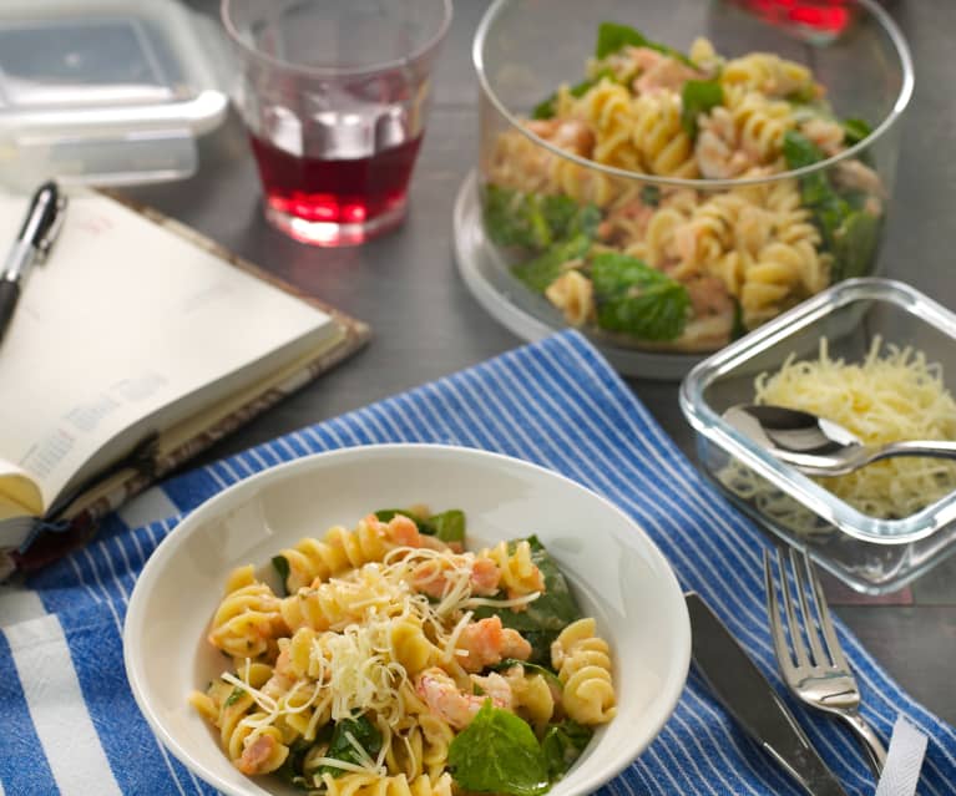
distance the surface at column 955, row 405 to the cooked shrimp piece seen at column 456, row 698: 29.1cm
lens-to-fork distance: 84.7cm
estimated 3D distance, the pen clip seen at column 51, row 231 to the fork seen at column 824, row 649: 41.9cm
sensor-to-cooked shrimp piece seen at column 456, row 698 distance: 75.5cm
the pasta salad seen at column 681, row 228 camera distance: 95.8cm
